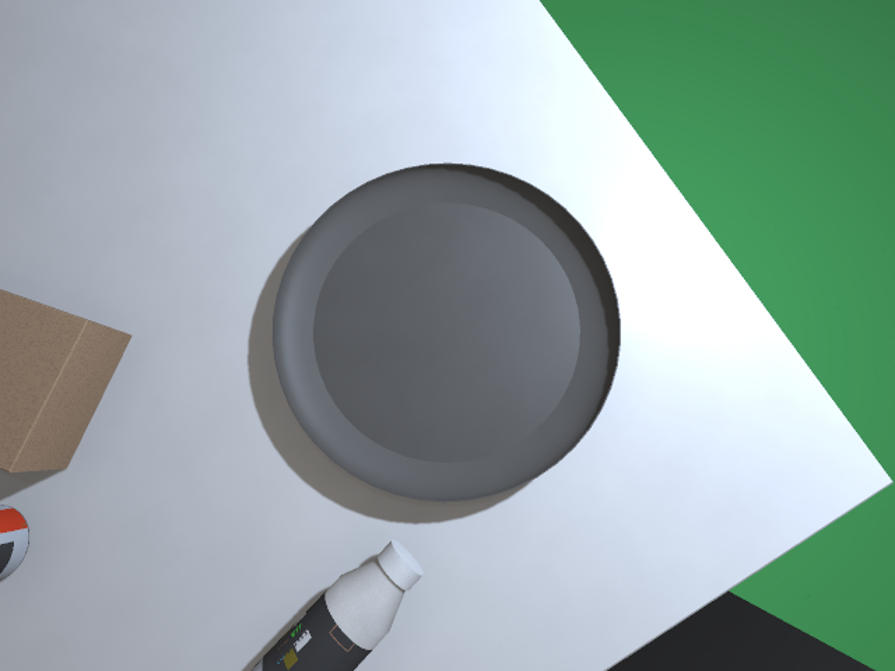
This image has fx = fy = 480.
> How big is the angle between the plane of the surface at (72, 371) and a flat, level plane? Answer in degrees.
89°
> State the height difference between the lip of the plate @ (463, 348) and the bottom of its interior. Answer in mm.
18 millimeters
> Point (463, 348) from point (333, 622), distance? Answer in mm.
198 millimeters
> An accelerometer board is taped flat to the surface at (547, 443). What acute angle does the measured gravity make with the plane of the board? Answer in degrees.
63°
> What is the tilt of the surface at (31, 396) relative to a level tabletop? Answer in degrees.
0°
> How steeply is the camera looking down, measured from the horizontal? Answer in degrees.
78°
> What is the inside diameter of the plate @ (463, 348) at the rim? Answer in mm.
255 millimeters
